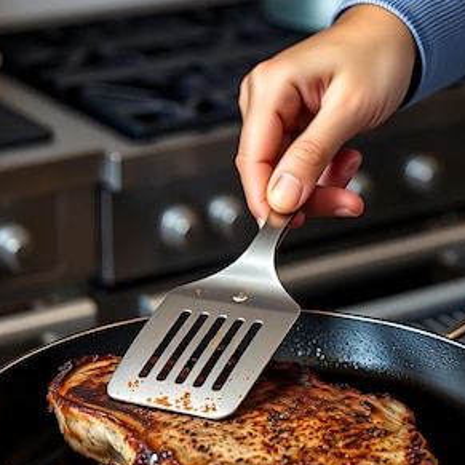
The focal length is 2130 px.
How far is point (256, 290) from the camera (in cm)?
112.7
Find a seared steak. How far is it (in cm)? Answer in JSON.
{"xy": [262, 457], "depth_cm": 103.0}
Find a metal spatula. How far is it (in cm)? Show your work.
Location: (211, 336)
Edges: (143, 405), (291, 216)
Apparent size = sqrt((291 - 143)^2 + (405 - 216)^2) = 240 px
Real size: about 12.4 cm
Distance from the camera = focal length * real size / apparent size = 2130 * 12.4 / 240 = 110.0 cm
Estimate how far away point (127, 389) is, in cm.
107.6
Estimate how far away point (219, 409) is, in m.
1.059
